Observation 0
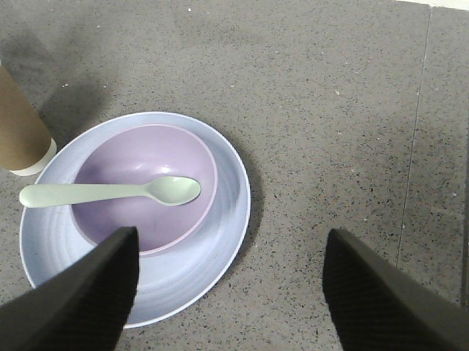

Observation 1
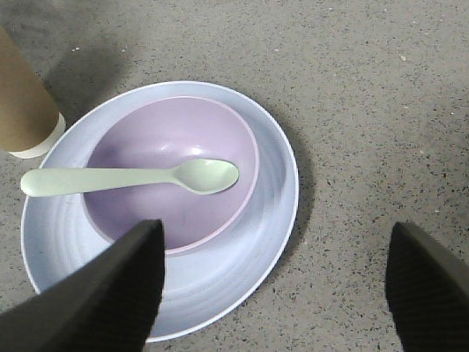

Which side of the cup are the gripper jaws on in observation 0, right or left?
right

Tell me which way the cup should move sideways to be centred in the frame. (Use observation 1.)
right

